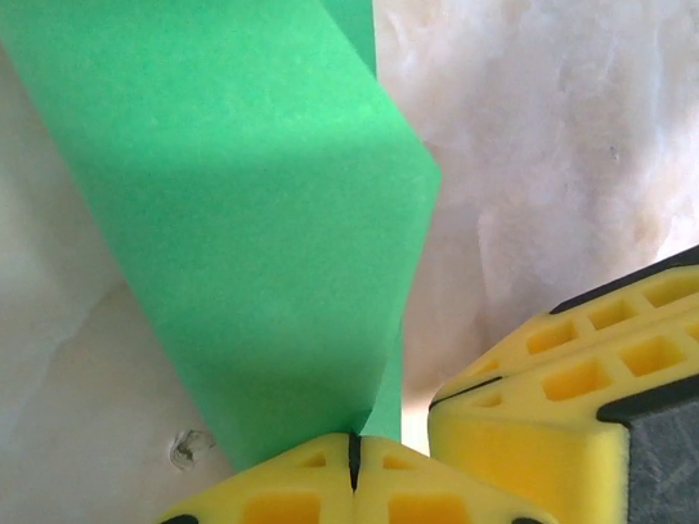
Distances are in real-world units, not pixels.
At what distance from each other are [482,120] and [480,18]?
2.4cm

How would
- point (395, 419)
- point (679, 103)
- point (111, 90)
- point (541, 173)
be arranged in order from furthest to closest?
point (679, 103) > point (541, 173) > point (395, 419) > point (111, 90)

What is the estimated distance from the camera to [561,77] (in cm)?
14.4

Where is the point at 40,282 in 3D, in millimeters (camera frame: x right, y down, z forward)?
(-43, 3, 71)

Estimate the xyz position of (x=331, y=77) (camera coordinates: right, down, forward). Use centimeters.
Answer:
(-0.3, -2.8, 7.9)

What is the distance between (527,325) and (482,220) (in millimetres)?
30

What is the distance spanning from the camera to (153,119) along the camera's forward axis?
67mm

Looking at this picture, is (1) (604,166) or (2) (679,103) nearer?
(1) (604,166)

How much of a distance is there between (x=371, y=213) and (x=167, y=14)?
4.1cm

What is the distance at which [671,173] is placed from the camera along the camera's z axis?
0.193 m

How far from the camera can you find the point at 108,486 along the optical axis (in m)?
0.078

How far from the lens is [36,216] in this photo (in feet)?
0.230

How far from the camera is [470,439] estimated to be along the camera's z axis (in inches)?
3.46

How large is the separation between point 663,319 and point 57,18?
0.329 ft

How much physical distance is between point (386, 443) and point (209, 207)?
48 mm

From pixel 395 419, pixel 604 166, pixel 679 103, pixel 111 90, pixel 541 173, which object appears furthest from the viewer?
pixel 679 103

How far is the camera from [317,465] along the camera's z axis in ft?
0.259

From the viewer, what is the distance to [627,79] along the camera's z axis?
0.167 m

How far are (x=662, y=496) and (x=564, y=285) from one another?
0.093m

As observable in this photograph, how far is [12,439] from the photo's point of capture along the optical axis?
70 millimetres

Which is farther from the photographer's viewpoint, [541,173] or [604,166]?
[604,166]

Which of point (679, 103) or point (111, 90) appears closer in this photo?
point (111, 90)

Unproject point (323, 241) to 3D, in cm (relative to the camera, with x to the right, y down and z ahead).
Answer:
(-0.4, -0.3, 8.2)
